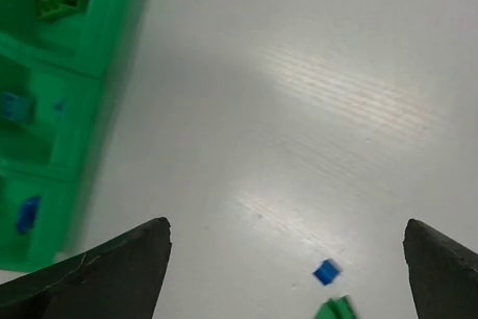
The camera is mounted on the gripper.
Would swinging the camera left bring the green lego located at <335, 318> closer to the middle of the image? No
Which vertical edge of the picture, left or right, is furthest from the blue lego located at <325, 271>? Left
